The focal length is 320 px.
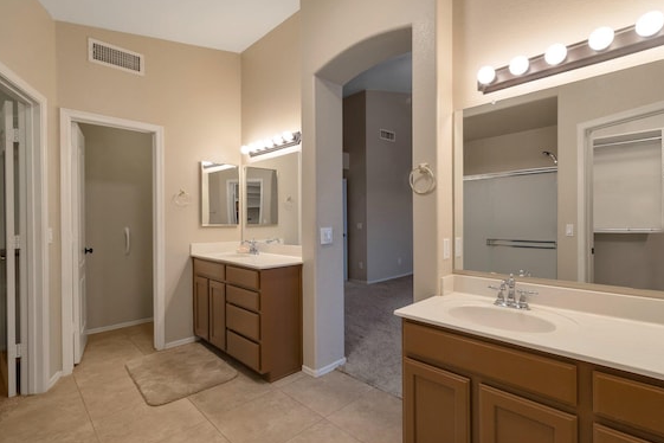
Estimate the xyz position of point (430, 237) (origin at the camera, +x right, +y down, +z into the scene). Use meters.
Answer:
(0.54, 0.09, 1.69)

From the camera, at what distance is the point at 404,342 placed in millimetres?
1424

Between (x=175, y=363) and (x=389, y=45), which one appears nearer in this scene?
(x=389, y=45)

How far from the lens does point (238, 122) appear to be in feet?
11.7

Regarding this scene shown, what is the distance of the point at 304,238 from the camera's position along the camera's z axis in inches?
101

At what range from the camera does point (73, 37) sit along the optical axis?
276 centimetres

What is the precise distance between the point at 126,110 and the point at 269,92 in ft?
4.21

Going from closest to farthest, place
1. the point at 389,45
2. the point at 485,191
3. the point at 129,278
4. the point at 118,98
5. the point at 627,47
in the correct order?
the point at 627,47
the point at 485,191
the point at 389,45
the point at 118,98
the point at 129,278

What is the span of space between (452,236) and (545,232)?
0.45m

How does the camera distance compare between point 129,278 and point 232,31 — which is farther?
point 129,278

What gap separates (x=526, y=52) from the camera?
1538 mm

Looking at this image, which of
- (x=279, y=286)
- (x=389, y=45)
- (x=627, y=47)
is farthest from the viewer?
(x=279, y=286)

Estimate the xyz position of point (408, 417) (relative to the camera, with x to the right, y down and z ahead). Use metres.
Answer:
(0.36, 0.90, 1.41)

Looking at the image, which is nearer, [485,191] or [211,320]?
[485,191]

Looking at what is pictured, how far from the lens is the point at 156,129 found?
3.10 meters

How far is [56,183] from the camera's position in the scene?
8.49 ft

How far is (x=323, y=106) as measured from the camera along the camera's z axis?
2.51m

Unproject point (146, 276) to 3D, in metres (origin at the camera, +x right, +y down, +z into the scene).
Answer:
(-2.24, 0.67, 3.94)

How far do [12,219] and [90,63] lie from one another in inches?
56.3

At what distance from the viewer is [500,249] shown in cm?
168

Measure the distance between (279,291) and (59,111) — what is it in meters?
2.27

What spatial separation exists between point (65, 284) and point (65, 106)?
4.73ft

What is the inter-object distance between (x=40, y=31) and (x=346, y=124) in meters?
4.46
